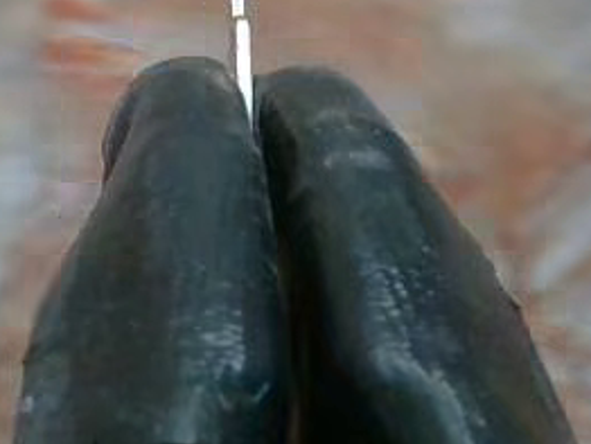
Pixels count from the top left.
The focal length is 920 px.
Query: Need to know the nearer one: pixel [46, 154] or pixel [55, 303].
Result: pixel [55, 303]
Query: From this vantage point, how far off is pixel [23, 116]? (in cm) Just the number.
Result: 33.4
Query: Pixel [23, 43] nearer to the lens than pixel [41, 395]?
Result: No
